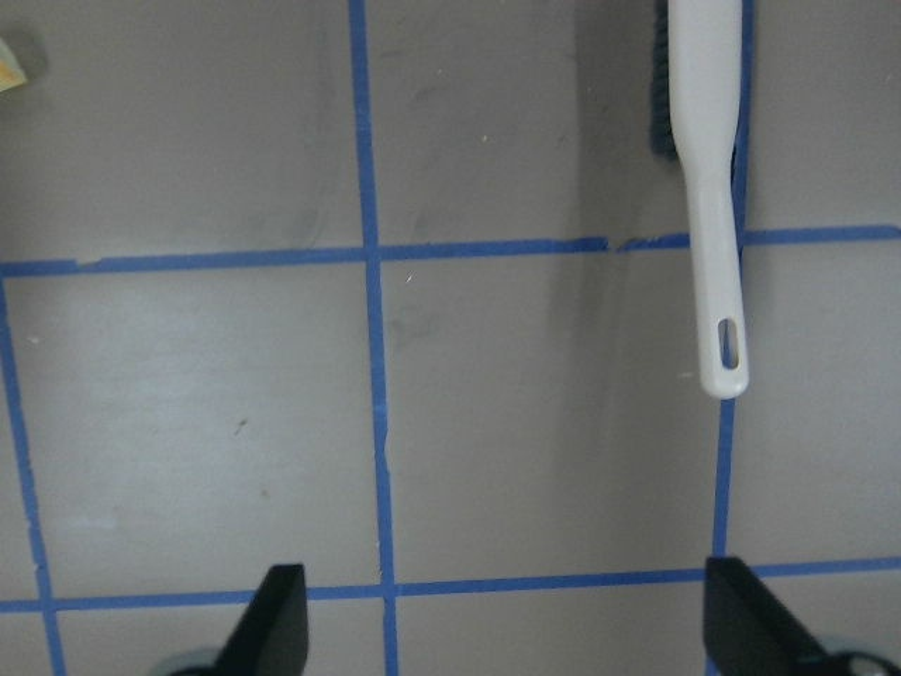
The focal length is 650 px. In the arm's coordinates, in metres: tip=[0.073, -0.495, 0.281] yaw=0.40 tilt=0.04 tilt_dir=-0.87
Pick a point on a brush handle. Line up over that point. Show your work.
Brush handle: at (706, 27)
Going straight down, the gripper lands at: (467, 368)
Offset right in the picture: about 0.130 m
Offset up in the picture: about 0.197 m
Picture right, in the arm's axes = (cos(yaw), sin(yaw)) = (cos(0.40), sin(0.40)) = (0.921, 0.389)
Picture up, in the arm's axes = (-sin(yaw), cos(yaw)) = (-0.389, 0.921)
Move = offset right * picture right + offset up * picture up = 0.130 * (0.921, 0.389) + 0.197 * (-0.389, 0.921) = (0.043, 0.232) m
Target = tip + move = (0.073, -0.495) + (0.043, 0.232) = (0.116, -0.263) m
Distance to move = sqrt(0.043^2 + 0.232^2) = 0.236 m
Lined up before the move (within 0.02 m)? 0.236 >= 0.02, so no
